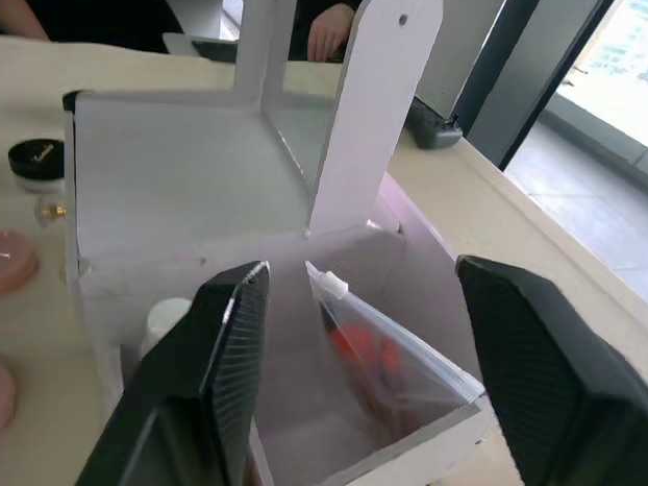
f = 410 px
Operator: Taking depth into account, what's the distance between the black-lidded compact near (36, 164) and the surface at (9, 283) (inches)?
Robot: 4.8 inches
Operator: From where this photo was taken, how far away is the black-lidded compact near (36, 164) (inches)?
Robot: 13.8 inches
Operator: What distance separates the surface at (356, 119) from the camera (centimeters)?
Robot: 17.4 centimeters
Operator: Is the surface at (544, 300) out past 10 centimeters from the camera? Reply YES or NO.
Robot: NO
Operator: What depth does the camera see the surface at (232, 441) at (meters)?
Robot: 0.067 meters
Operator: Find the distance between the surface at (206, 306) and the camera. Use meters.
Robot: 0.073 meters
